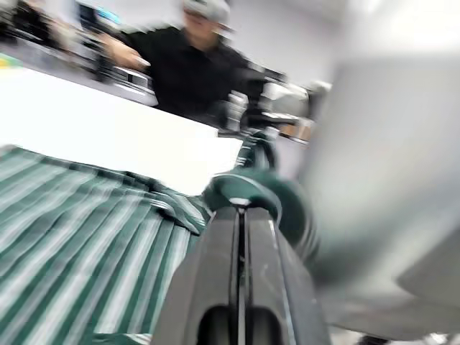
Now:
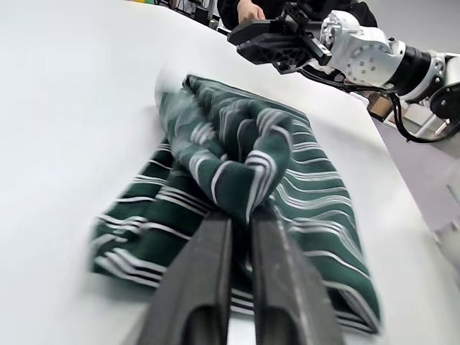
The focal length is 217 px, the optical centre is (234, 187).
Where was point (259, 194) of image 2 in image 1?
moved
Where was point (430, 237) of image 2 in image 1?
hidden
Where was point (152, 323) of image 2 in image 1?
on the gripper
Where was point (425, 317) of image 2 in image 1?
out of view
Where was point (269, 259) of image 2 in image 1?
on the gripper
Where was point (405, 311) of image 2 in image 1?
out of view
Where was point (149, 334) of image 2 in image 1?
on the gripper
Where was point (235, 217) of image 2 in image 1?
moved
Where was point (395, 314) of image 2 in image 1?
out of view
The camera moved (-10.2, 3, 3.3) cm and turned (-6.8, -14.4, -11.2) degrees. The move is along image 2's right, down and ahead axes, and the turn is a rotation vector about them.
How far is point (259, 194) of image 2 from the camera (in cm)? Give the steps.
In image 1: it moved, so can't triangulate
Depth ≈ 7.9 cm
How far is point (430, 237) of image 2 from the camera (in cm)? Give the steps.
In image 1: hidden, so can't triangulate
Depth ≈ 21.7 cm
